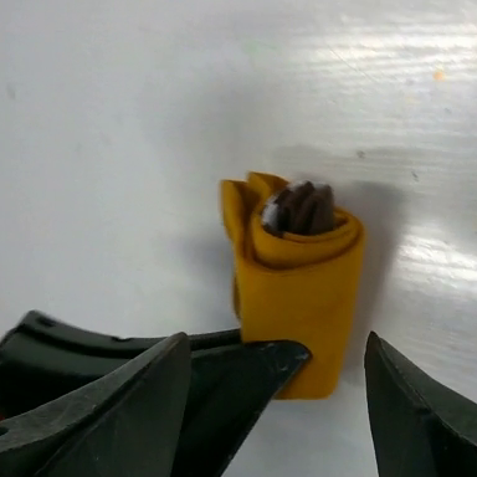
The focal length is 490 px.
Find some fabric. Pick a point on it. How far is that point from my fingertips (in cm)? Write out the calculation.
Where the fingertips would meet: at (275, 348), depth: about 14.9 cm
Fabric: at (296, 287), depth: about 19.6 cm
Ahead = object depth - fingertip depth = 19.6 - 14.9 = 4.7 cm
Right of the fingertips: about 0.6 cm
Down from the fingertips: about -1.9 cm
Straight-line distance = sqrt(ahead^2 + right^2 + down^2) = sqrt(4.7^2 + 0.6^2 + (-1.9)^2) = 5.1 cm
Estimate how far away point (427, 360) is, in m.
0.22
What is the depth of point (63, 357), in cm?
18.9
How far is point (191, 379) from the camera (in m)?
0.20
